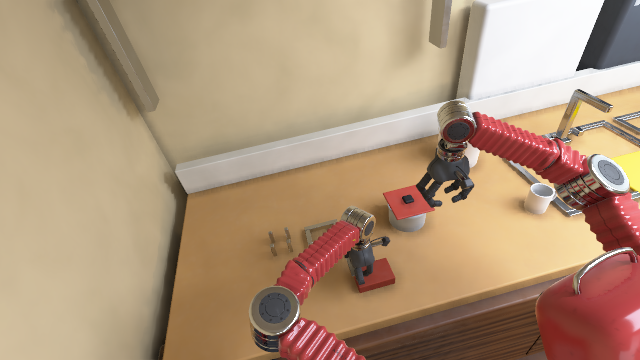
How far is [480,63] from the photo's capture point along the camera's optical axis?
140.2 cm

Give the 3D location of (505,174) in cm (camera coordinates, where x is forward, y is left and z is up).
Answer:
(131.2, -76.6, 2.3)

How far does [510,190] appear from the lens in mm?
1243

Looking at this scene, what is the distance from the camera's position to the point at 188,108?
4.636ft

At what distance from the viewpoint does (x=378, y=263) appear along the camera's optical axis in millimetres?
1037

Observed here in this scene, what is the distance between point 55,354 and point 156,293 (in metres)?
0.48

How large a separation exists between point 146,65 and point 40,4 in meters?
0.38

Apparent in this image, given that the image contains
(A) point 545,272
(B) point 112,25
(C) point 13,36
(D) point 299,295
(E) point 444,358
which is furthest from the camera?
(E) point 444,358

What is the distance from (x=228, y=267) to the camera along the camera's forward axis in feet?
3.76

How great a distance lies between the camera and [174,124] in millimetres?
1445

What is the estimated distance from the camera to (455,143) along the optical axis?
68.0 cm

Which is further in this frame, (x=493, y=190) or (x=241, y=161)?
(x=241, y=161)

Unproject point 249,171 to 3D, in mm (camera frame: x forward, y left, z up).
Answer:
(1477, 328, 40)

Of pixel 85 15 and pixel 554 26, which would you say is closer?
pixel 85 15

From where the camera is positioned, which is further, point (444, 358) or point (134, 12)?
point (444, 358)

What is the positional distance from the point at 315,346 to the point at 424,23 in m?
1.37

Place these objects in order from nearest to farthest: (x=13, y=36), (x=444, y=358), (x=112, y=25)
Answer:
1. (x=13, y=36)
2. (x=112, y=25)
3. (x=444, y=358)

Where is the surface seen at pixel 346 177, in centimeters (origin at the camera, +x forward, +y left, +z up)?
(142.8, -11.9, 1.1)

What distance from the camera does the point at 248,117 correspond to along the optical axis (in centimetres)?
150.1

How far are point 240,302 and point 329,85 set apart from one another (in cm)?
100.3

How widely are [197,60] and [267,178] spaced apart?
579 millimetres

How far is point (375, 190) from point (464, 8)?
89.5cm

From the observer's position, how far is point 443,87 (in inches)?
64.06
